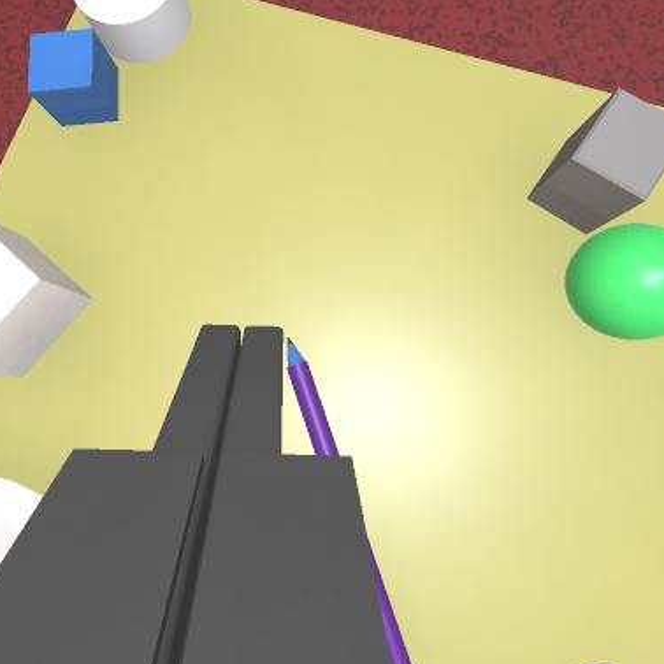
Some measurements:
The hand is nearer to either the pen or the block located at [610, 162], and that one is the pen.
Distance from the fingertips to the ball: 13.2 cm.
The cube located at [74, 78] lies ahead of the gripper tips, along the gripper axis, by 10.4 cm.
